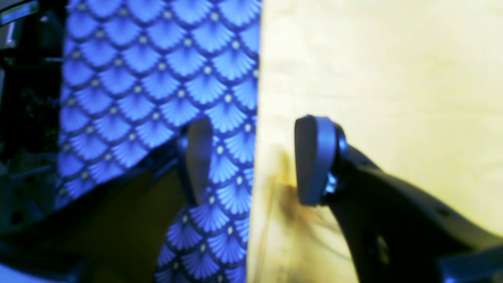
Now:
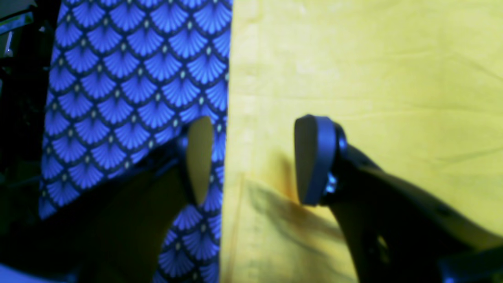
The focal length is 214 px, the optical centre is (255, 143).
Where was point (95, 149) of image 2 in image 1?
[116, 146]
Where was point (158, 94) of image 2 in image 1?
[181, 91]
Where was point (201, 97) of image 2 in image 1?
[227, 95]
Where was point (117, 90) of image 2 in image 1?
[137, 86]
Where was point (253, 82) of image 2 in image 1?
[285, 79]
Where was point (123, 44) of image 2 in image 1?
[143, 36]
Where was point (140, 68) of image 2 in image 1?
[162, 63]
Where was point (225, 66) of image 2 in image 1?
[254, 61]
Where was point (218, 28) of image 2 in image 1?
[246, 20]
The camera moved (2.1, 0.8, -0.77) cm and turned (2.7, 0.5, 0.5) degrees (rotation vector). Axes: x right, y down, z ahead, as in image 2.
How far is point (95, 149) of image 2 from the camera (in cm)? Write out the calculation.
Match in image 1: (116, 146)
Lens distortion: small
Corrected for the turn = (116, 146) rotated by (-2.7, -0.5, -0.5) degrees = (113, 157)
Disparity in x = 113 - 95 = 18 px
Pixels from centre = 113 - 255 = -142 px
Depth = (focal length * move right - pixels from centre * move ahead) / disparity = (214 * 2.1 - (-142) * (-0.77)) / 18 = (449.4 - 109.34) / 18 = 340.06 / 18 = 18.9 cm
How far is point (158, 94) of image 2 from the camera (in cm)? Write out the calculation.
Match in image 1: (181, 91)
Lens distortion: small
Corrected for the turn = (181, 91) rotated by (-2.7, -0.5, -0.5) degrees = (179, 102)
Disparity in x = 179 - 158 = 21 px
Pixels from centre = 179 - 255 = -76 px
Depth = (focal length * move right - pixels from centre * move ahead) / disparity = (214 * 2.1 - (-76) * (-0.77)) / 21 = (449.4 - 58.52) / 21 = 390.88 / 21 = 18.6 cm
